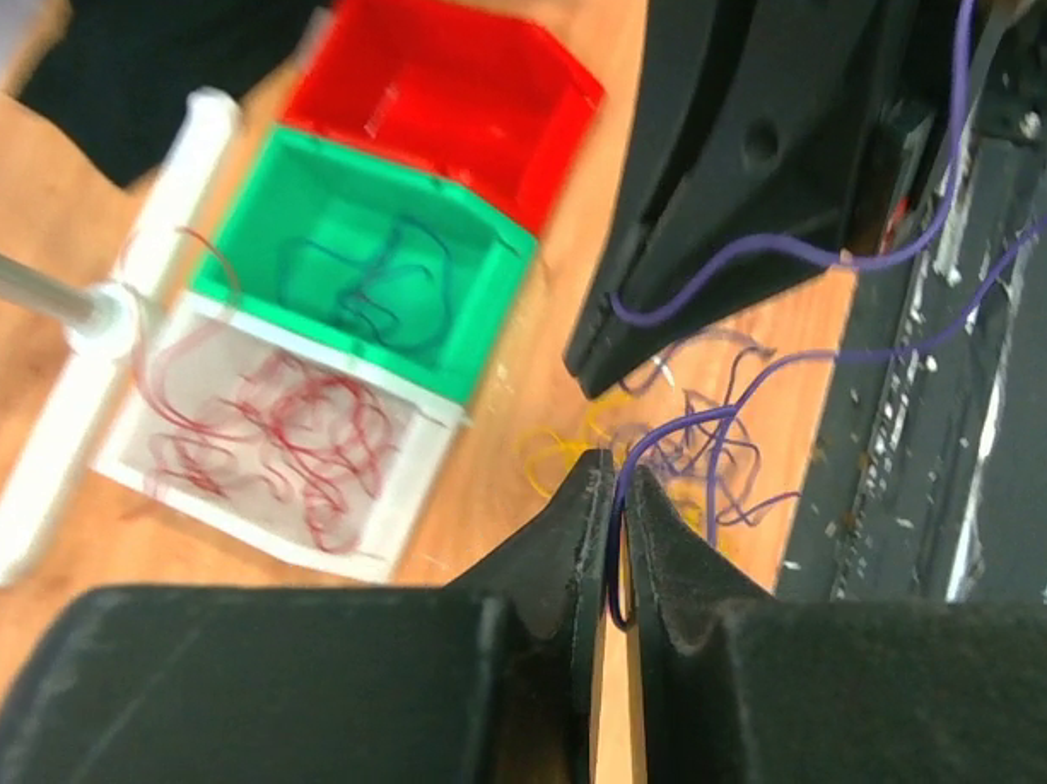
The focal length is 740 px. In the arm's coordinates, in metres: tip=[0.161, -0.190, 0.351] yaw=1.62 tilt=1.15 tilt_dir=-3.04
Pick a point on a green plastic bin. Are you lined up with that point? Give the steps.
Green plastic bin: pixel (378, 258)
Where the gripper would land if it went straight down: (690, 550)
Error right in the image ≈ -0.219 m
Error up in the image ≈ 0.200 m
Image right, in the arm's axes = (cos(yaw), sin(yaw)) = (cos(1.62), sin(1.62)) = (-0.049, 0.999)
Image up, in the arm's axes = (-sin(yaw), cos(yaw)) = (-0.999, -0.049)
Move = error right · image right + error up · image up = -0.219 · (-0.049, 0.999) + 0.200 · (-0.999, -0.049) = (-0.189, -0.229) m
New position = tip + move = (0.161, -0.190) + (-0.189, -0.229) = (-0.028, -0.419) m
Distance to move = √((-0.189)² + (-0.229)²) = 0.297 m
Lined up (within 0.02 m)? 0.297 ≥ 0.02, so no
